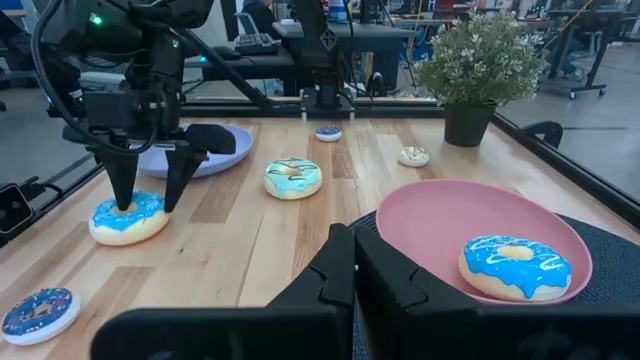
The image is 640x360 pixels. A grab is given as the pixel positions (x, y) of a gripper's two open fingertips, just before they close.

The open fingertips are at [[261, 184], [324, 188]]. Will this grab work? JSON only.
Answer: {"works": true}

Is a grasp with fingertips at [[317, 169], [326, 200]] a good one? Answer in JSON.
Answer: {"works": false, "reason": "slips"}

